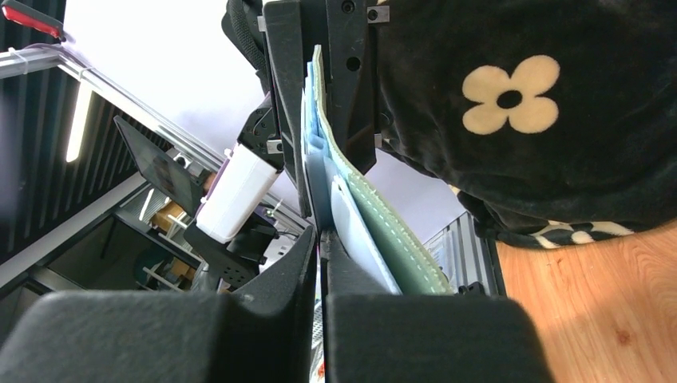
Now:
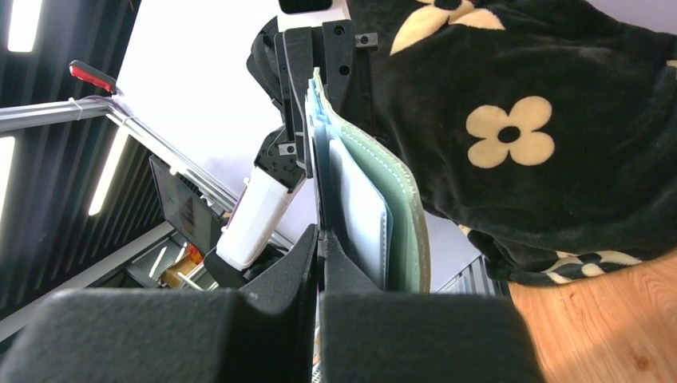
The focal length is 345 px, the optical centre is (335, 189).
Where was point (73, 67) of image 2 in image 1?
[6, 8]
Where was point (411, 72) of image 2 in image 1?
[402, 25]
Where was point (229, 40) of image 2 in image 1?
out of view
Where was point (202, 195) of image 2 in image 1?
[178, 153]
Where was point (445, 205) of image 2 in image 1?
[435, 166]
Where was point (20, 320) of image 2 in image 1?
[16, 266]
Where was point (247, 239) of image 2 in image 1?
[229, 214]
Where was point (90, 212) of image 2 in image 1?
[68, 159]
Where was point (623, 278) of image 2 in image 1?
[612, 248]
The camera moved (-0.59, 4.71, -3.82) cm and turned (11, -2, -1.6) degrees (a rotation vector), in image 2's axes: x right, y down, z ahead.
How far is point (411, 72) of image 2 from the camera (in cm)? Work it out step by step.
In image 1: (402, 25)
Lens distortion: small
Without the rotation = (402, 25) rotated by (-11, 2, 1.6) degrees = (413, 101)
Parallax in y = 101 - 72 = 29 px
Pixels from centre = 101 - 189 = -88 px
Depth = (focal length · move down - pixels from centre · move ahead) / parallax = (345 · 4.71 - (-88) · (-3.82)) / 29 = (1624.95 - 336.16) / 29 = 1288.79 / 29 = 44.4 cm
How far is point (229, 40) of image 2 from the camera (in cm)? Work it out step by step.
In image 1: out of view, so can't triangulate
Depth ≈ 69.7 cm
